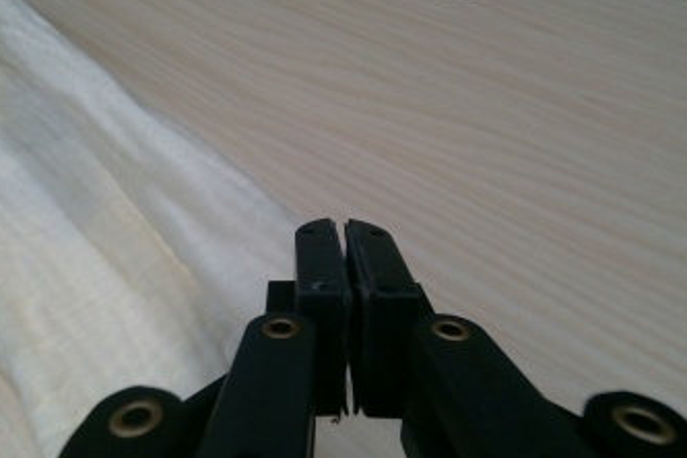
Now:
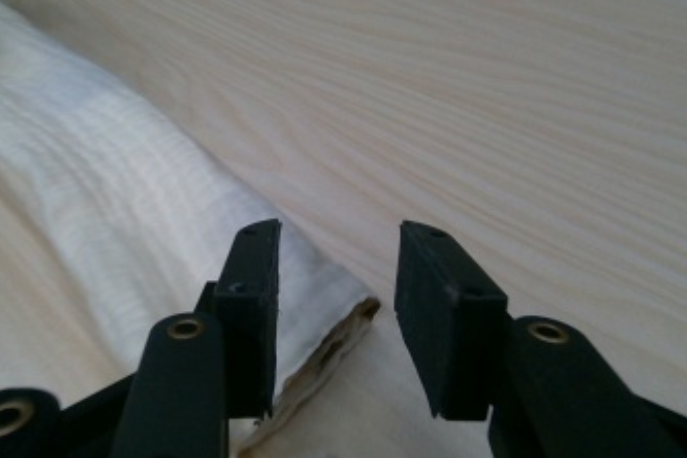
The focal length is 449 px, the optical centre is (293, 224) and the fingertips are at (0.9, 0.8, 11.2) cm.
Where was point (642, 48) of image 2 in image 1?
[596, 114]
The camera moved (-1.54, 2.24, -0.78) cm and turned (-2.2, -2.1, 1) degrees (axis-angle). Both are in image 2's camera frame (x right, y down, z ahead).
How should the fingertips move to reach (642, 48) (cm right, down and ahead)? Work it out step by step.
Same point in image 1: (596, 114)
Lens distortion: small
Without the rotation = (596, 114) rotated by (2.2, 2.1, -1) degrees = (622, 87)
Shift in y = 87 - 48 = 39 px
Pixels from centre = 87 - 224 = -137 px
Depth = (focal length * move down - pixels from centre * move ahead) / shift = (449 * 2.24 - (-137) * (-0.78)) / 39 = (1005.76 - 106.86) / 39 = 898.9 / 39 = 23.0 cm
Right of the camera ≈ 18.1 cm
Down from the camera ≈ -9.1 cm
Offset = (right, down, depth) - fingertips = (18.1, -9.1, 23.0) - (0.9, 0.8, 11.2) = (17.2, -9.9, 11.8) cm
Would the fingertips close on that exact spot? no
